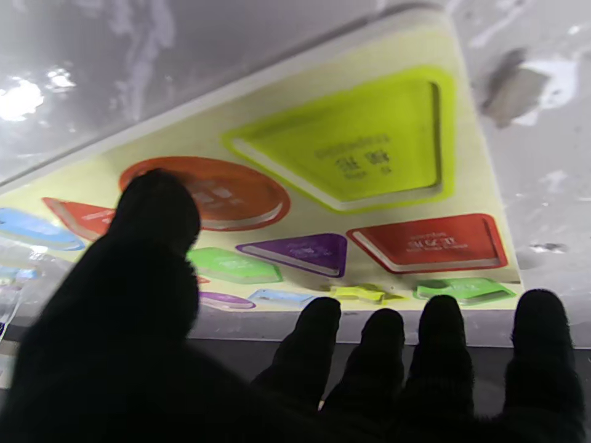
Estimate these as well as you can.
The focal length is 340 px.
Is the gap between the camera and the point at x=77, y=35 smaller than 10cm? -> Yep.
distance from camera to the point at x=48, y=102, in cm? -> 9.0cm.
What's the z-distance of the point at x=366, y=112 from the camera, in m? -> 0.073m.
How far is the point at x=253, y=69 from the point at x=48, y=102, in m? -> 0.058m.
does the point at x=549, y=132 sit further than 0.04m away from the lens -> Yep.
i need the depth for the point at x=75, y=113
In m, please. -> 0.092m.
